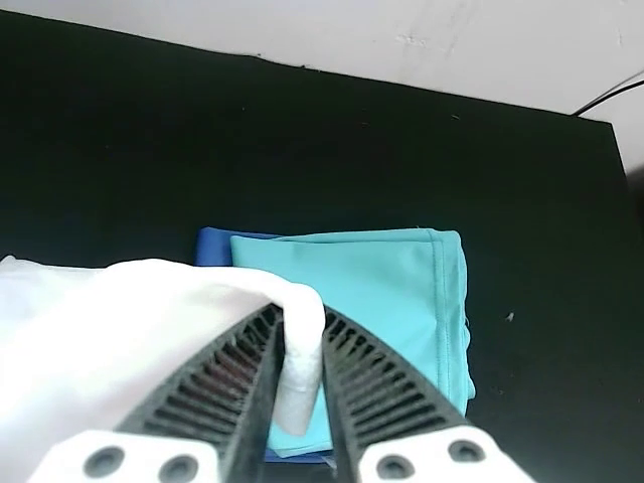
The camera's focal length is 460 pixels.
Relative to the camera, the blue shirt located at 213,245 sits at a depth of 13.2 inches.
The z-distance from the camera to point 504,447 is 14.0 inches.
Relative to the camera, point 610,224 sits at a depth of 18.3 inches.
Looking at point 463,440 and the folded teal shirt located at 382,292, the one further back is the folded teal shirt located at 382,292.
The estimated distance from the folded teal shirt located at 382,292 to the blue shirt located at 213,245 is 5.1 inches.
The distance between the lens and point 550,167 is 18.5 inches.
